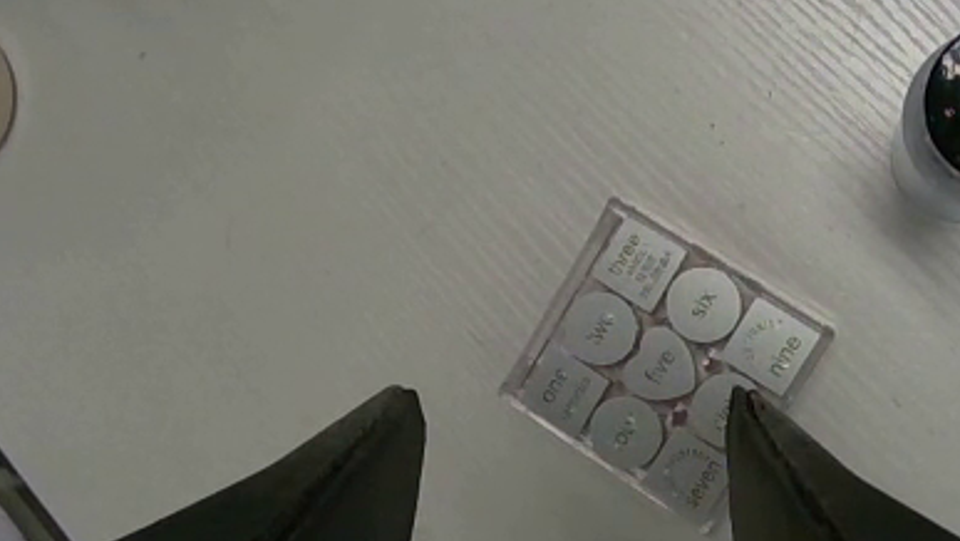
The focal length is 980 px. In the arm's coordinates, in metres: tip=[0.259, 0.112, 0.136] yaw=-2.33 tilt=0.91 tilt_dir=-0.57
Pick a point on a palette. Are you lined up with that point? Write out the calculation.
Palette: pixel (631, 366)
Spot straight below the gripper: (689, 367)
Error right in the picture ~ -0.016 m
Error up in the picture ~ 0.000 m
Picture right, in the arm's axes = (cos(yaw), sin(yaw)) = (cos(-2.33), sin(-2.33)) = (-0.688, -0.725)
Picture up, in the arm's axes = (-sin(yaw), cos(yaw)) = (0.725, -0.688)
Move = error right * picture right + error up * picture up = -0.016 * (-0.688, -0.725) + 0.000 * (0.725, -0.688) = (0.011, 0.012) m
New position = tip + move = (0.259, 0.112) + (0.011, 0.012) = (0.270, 0.124) m
Distance to move = sqrt(0.011**2 + 0.012**2) = 0.016 m
Lined up (within 0.02 m)? 0.016 < 0.02, so yes
